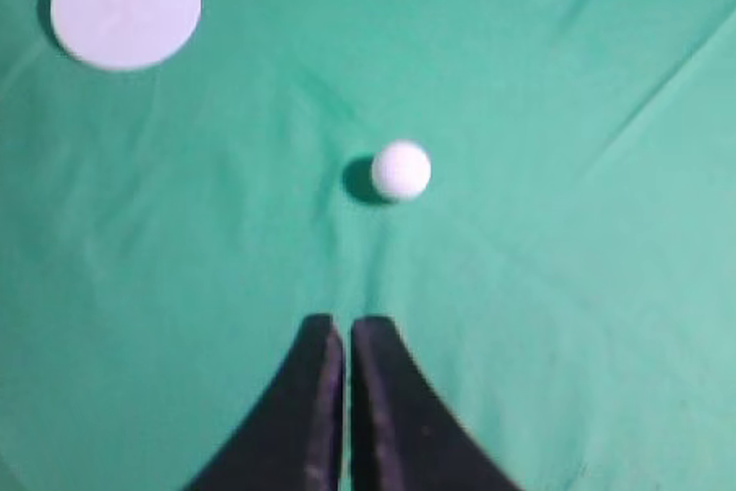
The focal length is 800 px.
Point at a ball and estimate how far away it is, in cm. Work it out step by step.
Location: (402, 163)
Opposite edges: (371, 170), (430, 170)
Size in pixels = 430 − 371 = 59 px
Real size ≈ 4.0 cm
Depth = focal length × real size / size in pixels = 800 × 4.0 / 59 = 54.2 cm
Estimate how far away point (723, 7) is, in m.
0.634
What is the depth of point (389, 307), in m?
0.535
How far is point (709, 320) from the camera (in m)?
0.517
